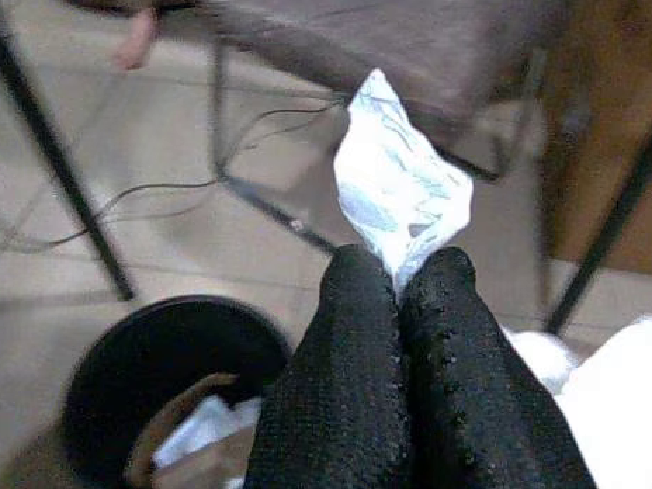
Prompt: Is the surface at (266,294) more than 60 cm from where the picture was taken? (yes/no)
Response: Yes.

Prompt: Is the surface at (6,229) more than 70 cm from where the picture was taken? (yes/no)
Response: Yes.

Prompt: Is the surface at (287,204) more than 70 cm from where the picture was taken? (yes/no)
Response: Yes.

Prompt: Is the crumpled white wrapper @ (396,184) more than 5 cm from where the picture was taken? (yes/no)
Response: Yes.

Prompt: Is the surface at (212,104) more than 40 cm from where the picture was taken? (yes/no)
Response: Yes.

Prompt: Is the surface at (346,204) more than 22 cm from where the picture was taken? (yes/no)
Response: No.

